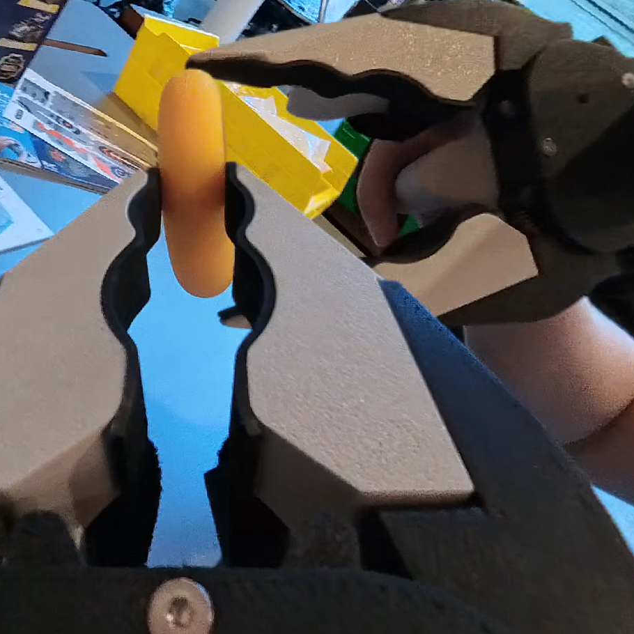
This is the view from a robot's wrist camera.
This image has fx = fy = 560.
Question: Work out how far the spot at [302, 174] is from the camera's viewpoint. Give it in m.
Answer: Roughly 0.597 m.

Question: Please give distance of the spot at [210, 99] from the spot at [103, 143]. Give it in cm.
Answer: Roughly 44.1 cm.

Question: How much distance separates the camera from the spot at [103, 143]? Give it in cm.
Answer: Roughly 51.5 cm.

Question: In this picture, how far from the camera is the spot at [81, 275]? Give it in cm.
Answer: Roughly 9.0 cm.

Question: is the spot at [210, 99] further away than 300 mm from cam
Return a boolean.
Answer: False

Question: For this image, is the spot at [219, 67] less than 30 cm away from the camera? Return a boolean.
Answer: True

